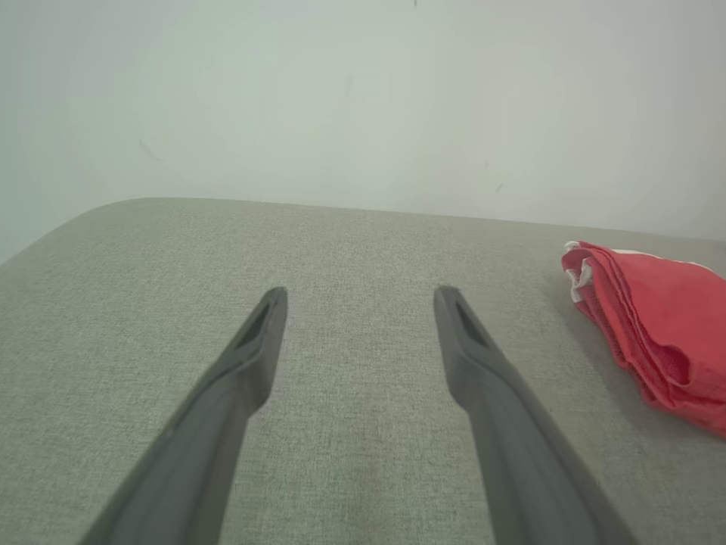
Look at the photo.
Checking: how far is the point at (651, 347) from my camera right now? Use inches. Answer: approximately 8.6 inches
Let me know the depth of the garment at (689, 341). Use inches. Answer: approximately 8.7 inches
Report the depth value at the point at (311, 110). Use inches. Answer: approximately 22.6 inches
